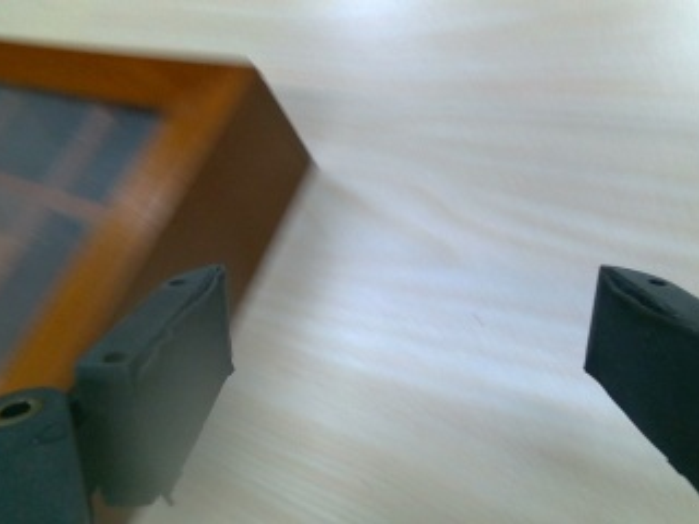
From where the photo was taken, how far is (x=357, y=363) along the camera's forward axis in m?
0.171

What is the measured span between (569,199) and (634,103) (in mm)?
49

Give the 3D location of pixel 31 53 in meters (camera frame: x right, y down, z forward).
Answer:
(-0.141, -0.093, 0.215)

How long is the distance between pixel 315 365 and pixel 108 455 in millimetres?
112

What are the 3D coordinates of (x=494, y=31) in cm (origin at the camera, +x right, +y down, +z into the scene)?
(6.6, -10.5, 21.4)

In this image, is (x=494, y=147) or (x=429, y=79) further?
(x=429, y=79)

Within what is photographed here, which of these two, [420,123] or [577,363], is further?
[420,123]

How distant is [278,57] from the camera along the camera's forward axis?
0.250 meters

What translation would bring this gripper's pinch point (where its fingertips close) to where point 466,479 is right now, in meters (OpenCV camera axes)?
(0.024, 0.061, 0.034)

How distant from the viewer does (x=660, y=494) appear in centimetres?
12.9

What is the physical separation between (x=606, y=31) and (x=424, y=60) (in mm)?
77

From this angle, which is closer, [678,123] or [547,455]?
[547,455]

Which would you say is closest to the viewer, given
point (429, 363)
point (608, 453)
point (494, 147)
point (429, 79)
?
point (608, 453)

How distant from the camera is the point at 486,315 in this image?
0.539 feet

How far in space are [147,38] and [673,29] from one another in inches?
11.06

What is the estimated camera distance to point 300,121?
0.228m

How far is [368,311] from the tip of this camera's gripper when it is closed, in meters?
0.068

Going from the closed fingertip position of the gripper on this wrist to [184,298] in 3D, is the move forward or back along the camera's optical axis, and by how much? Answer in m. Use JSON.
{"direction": "back", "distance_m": 0.027}

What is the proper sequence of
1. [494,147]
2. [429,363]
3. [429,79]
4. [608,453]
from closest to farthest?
[608,453]
[429,363]
[494,147]
[429,79]

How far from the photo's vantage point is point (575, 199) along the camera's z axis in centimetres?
17.1

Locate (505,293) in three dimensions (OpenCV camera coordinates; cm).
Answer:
(5.5, 1.1, 16.5)

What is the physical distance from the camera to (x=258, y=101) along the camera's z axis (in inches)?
7.00

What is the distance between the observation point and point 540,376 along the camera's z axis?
151 millimetres

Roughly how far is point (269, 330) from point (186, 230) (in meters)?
0.051

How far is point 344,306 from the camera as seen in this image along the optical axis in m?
0.182

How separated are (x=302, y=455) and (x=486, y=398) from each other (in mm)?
66

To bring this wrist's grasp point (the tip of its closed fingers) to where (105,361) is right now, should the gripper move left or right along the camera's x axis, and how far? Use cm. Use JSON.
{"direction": "left", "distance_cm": 4.7}
